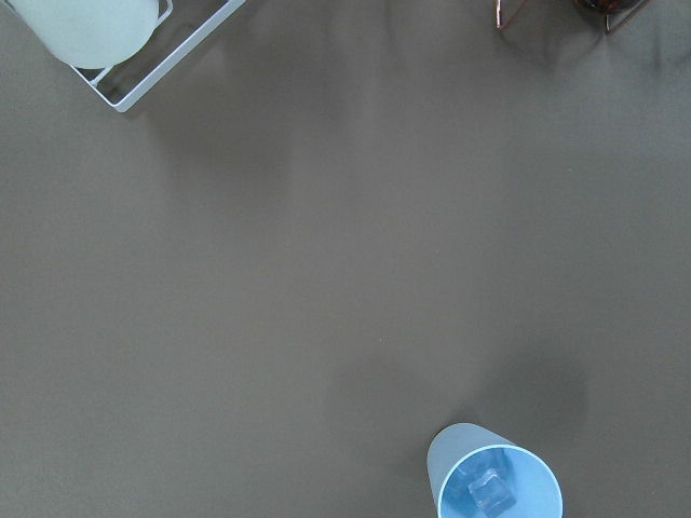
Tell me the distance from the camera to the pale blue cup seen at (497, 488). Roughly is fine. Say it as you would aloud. Fourteen inches.
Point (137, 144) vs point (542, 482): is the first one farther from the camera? Yes.
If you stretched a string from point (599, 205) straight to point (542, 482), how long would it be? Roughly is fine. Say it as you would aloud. Eight inches.
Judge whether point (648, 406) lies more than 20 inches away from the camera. No.
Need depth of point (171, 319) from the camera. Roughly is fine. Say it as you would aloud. Fifteen inches.
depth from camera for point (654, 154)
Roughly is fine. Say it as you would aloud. Sixteen inches.
